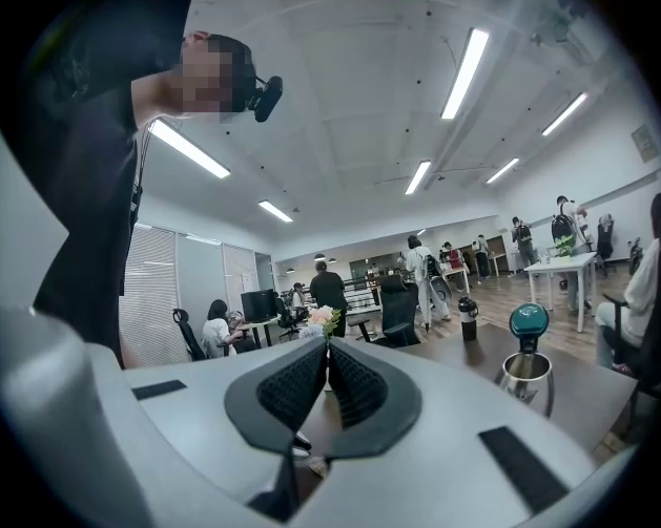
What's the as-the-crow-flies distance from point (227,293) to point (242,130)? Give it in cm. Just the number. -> 327.1
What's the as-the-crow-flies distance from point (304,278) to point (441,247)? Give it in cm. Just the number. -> 484.9
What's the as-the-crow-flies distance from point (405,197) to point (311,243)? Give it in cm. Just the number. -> 329.7
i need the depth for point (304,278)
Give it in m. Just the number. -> 5.118
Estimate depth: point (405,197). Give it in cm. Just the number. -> 452.5
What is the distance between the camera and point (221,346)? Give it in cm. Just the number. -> 163.6
